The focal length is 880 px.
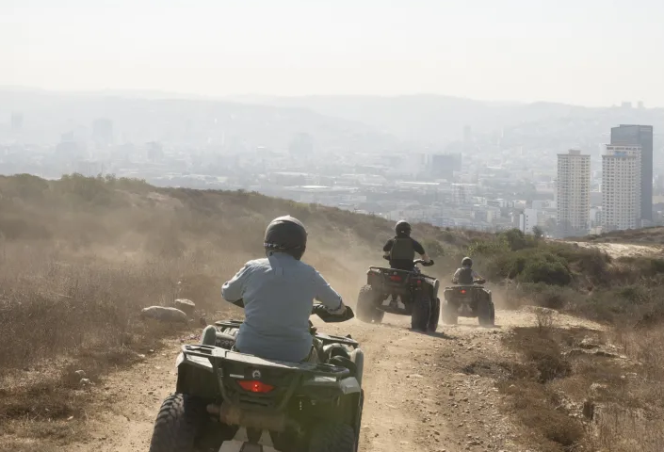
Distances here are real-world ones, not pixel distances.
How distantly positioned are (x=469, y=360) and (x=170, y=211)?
88.0ft

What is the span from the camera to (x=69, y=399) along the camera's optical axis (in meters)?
9.03

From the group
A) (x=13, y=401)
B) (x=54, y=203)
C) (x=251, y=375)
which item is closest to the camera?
(x=251, y=375)

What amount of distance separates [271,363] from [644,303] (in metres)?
17.6

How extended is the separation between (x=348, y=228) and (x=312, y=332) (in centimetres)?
3825

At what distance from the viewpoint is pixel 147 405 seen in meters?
9.36

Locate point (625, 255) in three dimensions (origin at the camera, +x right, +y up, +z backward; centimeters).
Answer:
(1567, -159, -4626)

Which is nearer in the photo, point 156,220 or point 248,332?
point 248,332

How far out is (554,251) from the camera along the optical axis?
37.3 meters

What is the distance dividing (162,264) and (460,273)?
6.51 m

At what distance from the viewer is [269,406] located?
224 inches

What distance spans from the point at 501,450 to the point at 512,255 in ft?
82.2

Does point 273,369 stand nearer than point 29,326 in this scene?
Yes

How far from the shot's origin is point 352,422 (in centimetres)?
600

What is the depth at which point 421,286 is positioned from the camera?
16474 mm

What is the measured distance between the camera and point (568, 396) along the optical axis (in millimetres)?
10816

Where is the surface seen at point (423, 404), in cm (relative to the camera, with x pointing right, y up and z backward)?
(106, -208, -1021)

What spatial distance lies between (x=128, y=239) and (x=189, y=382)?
2341cm

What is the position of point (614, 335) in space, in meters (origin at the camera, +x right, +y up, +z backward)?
(5.36, -2.09, -16.45)

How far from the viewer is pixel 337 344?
692 cm

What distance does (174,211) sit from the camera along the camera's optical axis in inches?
1516

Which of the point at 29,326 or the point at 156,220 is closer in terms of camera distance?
the point at 29,326

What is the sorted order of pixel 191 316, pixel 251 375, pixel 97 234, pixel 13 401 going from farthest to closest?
pixel 97 234, pixel 191 316, pixel 13 401, pixel 251 375
